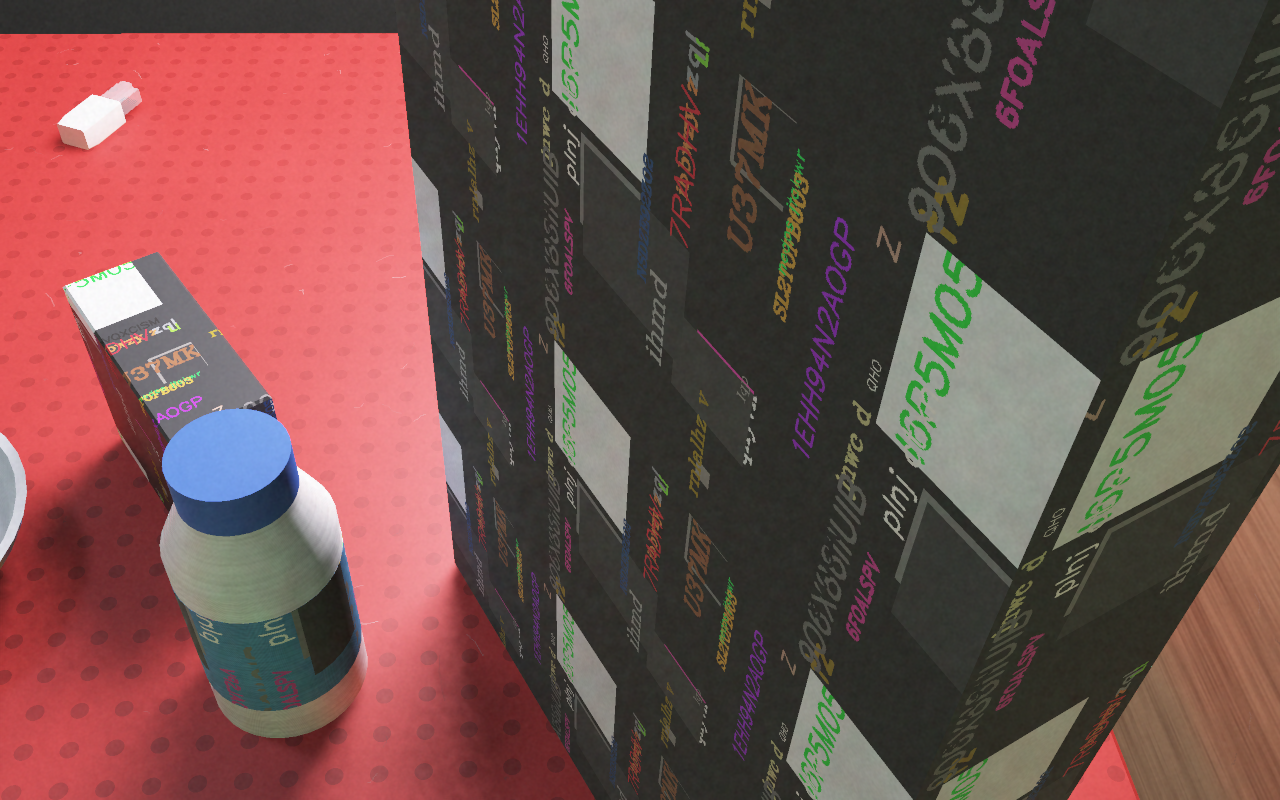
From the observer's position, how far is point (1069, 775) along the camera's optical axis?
217mm

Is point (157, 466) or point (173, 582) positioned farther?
point (157, 466)

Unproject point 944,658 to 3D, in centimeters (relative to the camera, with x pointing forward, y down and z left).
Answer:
(15.4, 3.3, -3.9)

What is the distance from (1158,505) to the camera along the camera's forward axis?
0.480 feet

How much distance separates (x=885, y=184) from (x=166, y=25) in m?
0.67

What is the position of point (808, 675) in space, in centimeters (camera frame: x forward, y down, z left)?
(19.1, 4.3, -2.6)

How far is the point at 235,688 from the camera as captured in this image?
1.080ft

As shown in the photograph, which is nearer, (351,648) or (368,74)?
(351,648)

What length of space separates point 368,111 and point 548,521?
0.35 metres

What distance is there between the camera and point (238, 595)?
0.978 ft

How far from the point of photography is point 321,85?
1.921ft

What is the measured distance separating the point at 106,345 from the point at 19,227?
0.18 meters

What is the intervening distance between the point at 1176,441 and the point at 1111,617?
0.132 feet

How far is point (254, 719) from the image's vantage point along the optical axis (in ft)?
1.11

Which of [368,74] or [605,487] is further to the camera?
[368,74]

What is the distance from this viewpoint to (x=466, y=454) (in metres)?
0.33

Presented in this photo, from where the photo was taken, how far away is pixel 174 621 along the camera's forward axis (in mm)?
372

